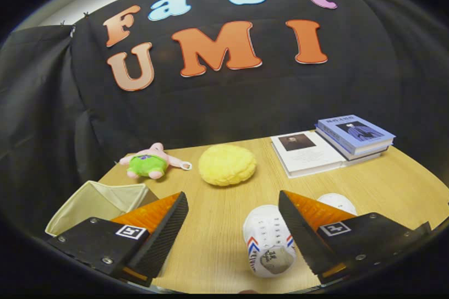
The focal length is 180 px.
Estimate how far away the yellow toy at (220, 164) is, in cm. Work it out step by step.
True size ≈ 15.4 cm
Edges: (198, 164), (256, 164)
Apparent size = 256 − 198 = 58 px
Distance from the camera = focal length × true size ÷ apparent size = 180 × 15.4 ÷ 58 = 47.8 cm
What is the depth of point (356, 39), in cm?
60.5
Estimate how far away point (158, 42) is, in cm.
66.3
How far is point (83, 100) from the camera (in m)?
0.810
